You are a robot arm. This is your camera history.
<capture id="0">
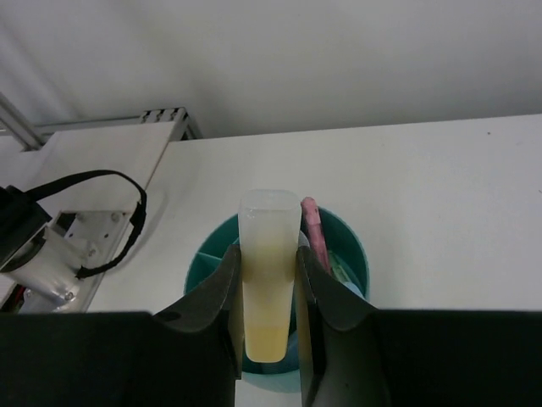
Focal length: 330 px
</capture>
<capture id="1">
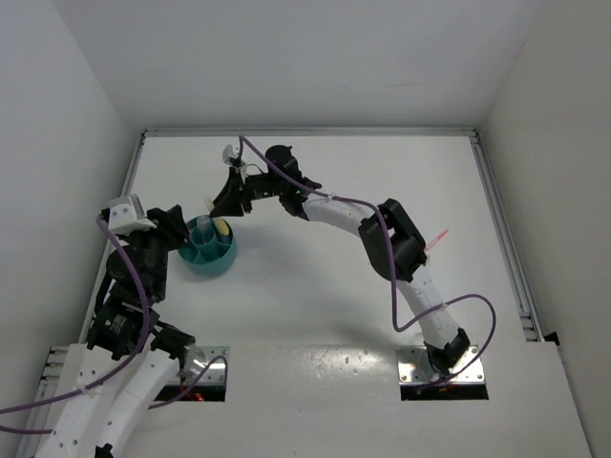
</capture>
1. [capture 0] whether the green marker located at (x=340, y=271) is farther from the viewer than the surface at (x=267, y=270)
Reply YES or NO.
YES
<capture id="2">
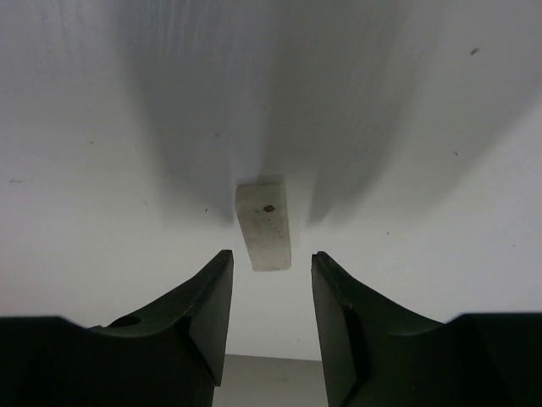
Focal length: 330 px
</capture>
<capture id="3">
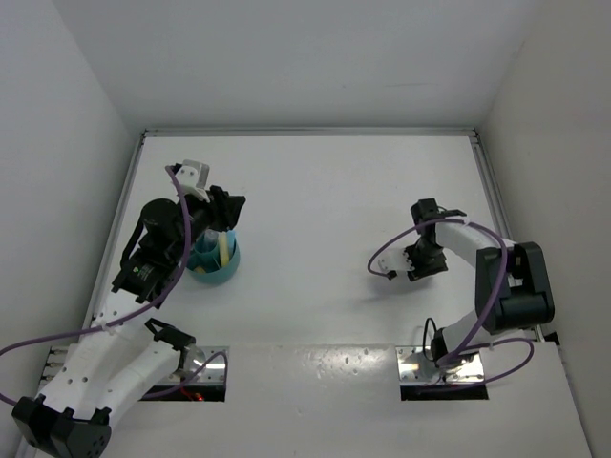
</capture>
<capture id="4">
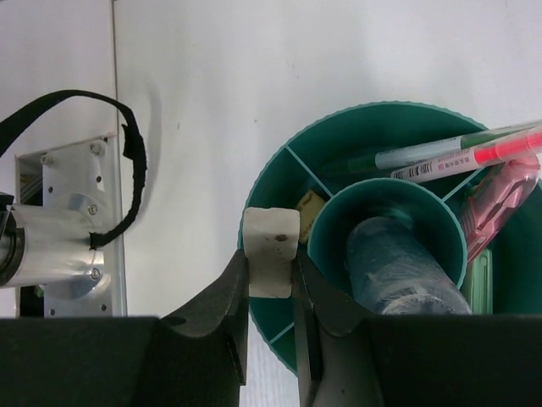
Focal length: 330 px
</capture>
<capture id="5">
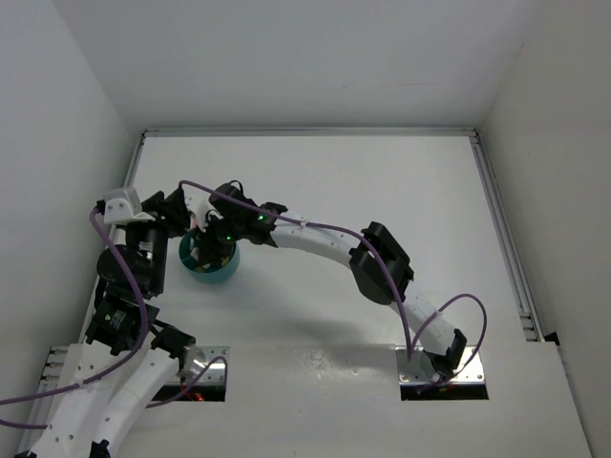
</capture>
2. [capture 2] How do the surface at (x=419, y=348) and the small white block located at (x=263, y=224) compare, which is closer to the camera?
The surface at (x=419, y=348)
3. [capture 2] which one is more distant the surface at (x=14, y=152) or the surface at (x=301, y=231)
The surface at (x=301, y=231)
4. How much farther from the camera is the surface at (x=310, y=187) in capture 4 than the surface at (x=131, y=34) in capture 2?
0.127 m
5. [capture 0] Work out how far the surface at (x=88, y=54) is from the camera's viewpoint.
0.580 m
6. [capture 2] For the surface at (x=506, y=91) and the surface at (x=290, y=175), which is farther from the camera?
The surface at (x=290, y=175)
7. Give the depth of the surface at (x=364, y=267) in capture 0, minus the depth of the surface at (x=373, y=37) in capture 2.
0.161 m
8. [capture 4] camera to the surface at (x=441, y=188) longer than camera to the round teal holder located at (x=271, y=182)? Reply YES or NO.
NO
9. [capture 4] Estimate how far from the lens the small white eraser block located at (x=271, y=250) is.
0.129 m
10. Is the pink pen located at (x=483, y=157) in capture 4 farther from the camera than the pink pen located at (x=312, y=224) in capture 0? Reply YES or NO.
NO
